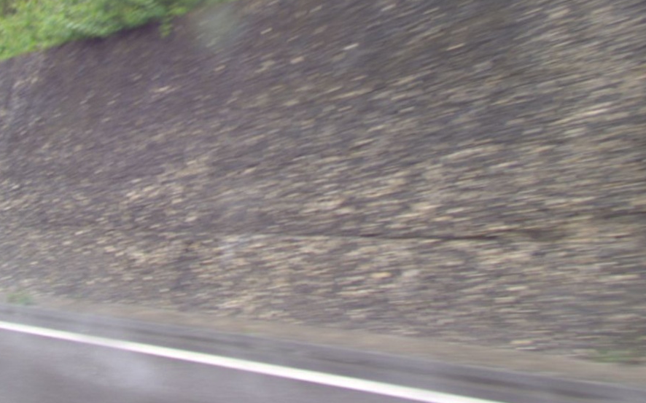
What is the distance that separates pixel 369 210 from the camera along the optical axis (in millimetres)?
7947

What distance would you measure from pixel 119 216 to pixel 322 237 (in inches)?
125

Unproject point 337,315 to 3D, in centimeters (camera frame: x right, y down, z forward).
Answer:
(13, 116, 782)

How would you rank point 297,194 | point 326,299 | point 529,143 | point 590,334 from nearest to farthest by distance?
1. point 590,334
2. point 529,143
3. point 326,299
4. point 297,194

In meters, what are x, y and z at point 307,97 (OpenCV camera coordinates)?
(-0.20, -1.20, 8.74)

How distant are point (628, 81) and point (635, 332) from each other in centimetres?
214

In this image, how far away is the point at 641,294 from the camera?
663 cm

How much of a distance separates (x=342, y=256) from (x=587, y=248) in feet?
7.59

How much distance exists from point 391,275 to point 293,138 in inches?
82.6

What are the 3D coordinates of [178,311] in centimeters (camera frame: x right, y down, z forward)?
(-177, 132, 882)

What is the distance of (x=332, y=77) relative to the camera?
864cm

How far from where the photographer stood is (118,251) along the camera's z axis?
9552mm

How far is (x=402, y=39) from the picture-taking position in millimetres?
8351

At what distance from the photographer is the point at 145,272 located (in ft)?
30.4

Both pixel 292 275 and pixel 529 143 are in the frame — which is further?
pixel 292 275

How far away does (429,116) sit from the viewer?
7928 millimetres

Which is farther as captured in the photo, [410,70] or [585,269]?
[410,70]

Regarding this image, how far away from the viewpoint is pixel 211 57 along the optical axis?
9.72 m

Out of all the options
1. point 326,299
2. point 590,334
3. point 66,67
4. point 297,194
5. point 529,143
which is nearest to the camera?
point 590,334

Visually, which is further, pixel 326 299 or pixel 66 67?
pixel 66 67

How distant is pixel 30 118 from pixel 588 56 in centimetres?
830

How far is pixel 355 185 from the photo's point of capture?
8.17 m

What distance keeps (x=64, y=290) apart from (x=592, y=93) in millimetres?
6956
